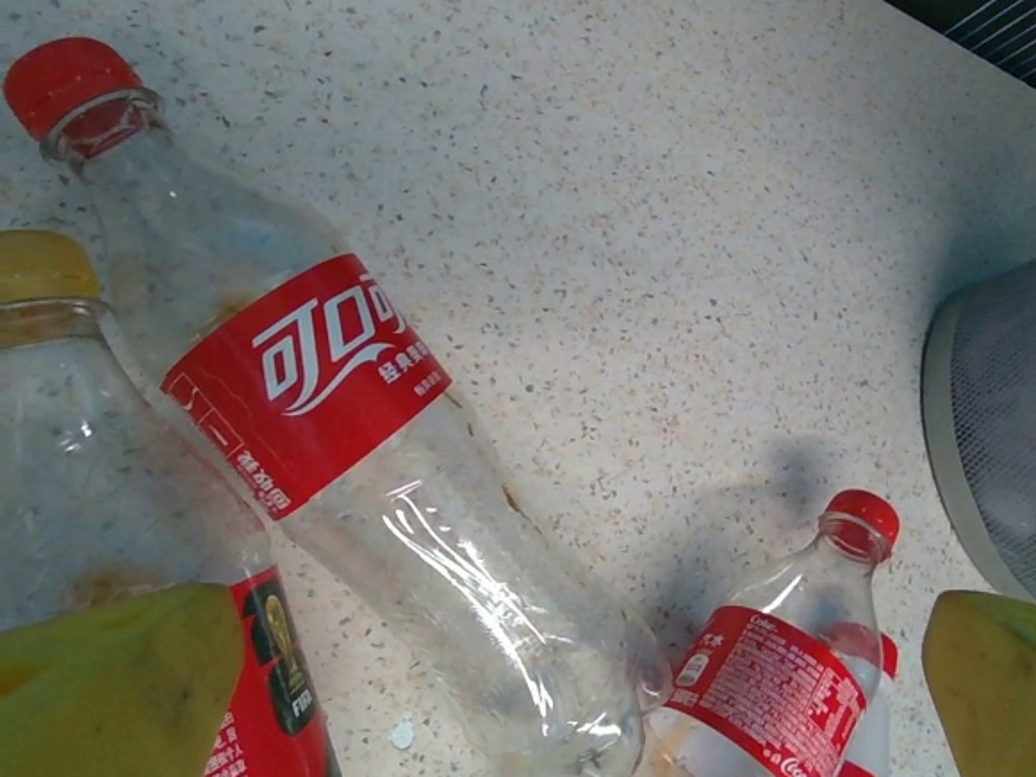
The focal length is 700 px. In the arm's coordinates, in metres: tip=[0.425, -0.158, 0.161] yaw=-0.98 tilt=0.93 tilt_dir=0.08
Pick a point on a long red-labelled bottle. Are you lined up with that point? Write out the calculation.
Long red-labelled bottle: at (259, 323)
Going straight down, the gripper lands at: (323, 603)
Error right in the image: about -0.036 m
Error up in the image: about 0.065 m
Image right, in the arm's axes = (cos(yaw), sin(yaw)) = (cos(-0.98), sin(-0.98)) = (0.557, -0.830)
Image up, in the arm's axes = (-sin(yaw), cos(yaw)) = (0.830, 0.557)
Move = error right * image right + error up * image up = -0.036 * (0.557, -0.830) + 0.065 * (0.830, 0.557) = (0.034, 0.066) m
Goal = tip + move = (0.425, -0.158) + (0.034, 0.066) = (0.459, -0.092) m
Length of the move = sqrt(0.034^2 + 0.066^2) = 0.074 m
Lined up (within 0.02 m)? 0.074 >= 0.02, so no
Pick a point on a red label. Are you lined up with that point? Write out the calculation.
Red label: at (304, 382)
Going straight down, the gripper lands at: (323, 603)
Error right in the image: about -0.024 m
Error up in the image: about 0.052 m
Image right, in the arm's axes = (cos(yaw), sin(yaw)) = (cos(-0.98), sin(-0.98)) = (0.557, -0.830)
Image up, in the arm's axes = (-sin(yaw), cos(yaw)) = (0.830, 0.557)
Move = error right * image right + error up * image up = -0.024 * (0.557, -0.830) + 0.052 * (0.830, 0.557) = (0.030, 0.049) m
Goal = tip + move = (0.425, -0.158) + (0.030, 0.049) = (0.455, -0.109) m
Length of the move = sqrt(0.030^2 + 0.049^2) = 0.057 m
Lined up (within 0.02 m)? 0.057 >= 0.02, so no
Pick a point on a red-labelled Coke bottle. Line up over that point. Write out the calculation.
Red-labelled Coke bottle: at (774, 685)
Going straight down, the gripper lands at: (323, 603)
Error right in the image: about 0.132 m
Error up in the image: about -0.024 m
Image right, in the arm's axes = (cos(yaw), sin(yaw)) = (cos(-0.98), sin(-0.98)) = (0.557, -0.830)
Image up, in the arm's axes = (-sin(yaw), cos(yaw)) = (0.830, 0.557)
Move = error right * image right + error up * image up = 0.132 * (0.557, -0.830) + (-0.024) * (0.830, 0.557) = (0.054, -0.123) m
Goal = tip + move = (0.425, -0.158) + (0.054, -0.123) = (0.479, -0.281) m
Length of the move = sqrt(0.054^2 + (-0.123)^2) = 0.134 m
Lined up before moving (within 0.02 m)? 0.134 >= 0.02, so no
